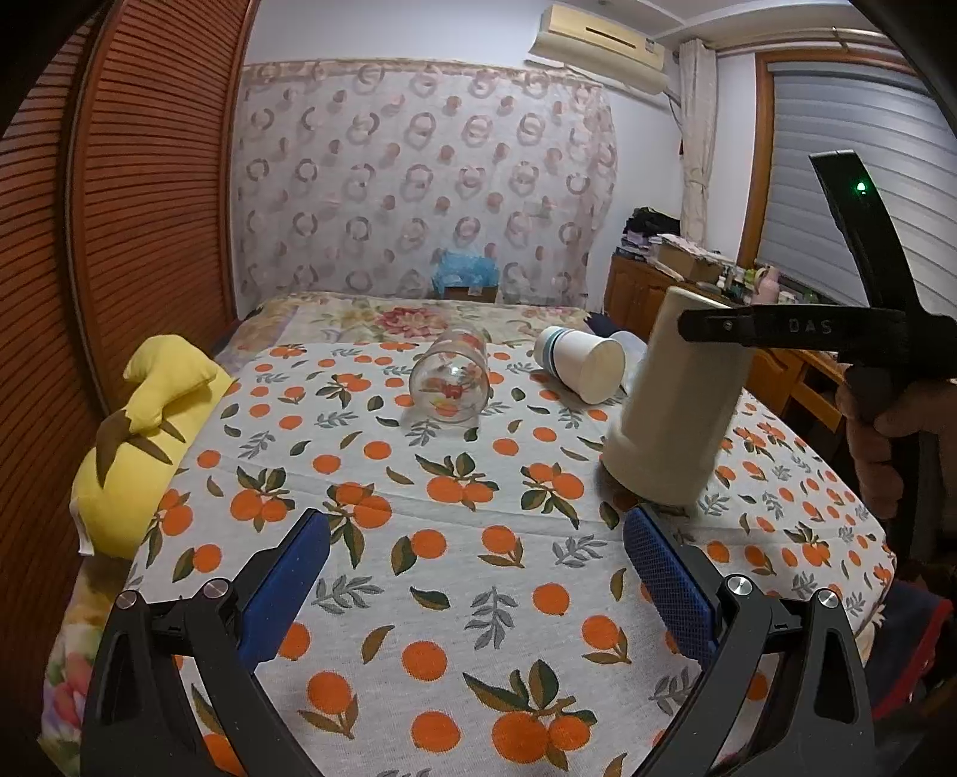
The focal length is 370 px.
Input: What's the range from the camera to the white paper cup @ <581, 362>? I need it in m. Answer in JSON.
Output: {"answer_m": 0.339}
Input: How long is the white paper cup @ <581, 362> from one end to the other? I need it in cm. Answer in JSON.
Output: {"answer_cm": 10.2}
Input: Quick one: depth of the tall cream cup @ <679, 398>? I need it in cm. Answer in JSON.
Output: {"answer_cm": 20.1}
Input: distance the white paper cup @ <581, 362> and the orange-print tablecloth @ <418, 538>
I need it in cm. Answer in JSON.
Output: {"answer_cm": 22.3}
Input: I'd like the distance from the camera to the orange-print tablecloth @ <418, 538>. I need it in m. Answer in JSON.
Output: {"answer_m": 0.208}
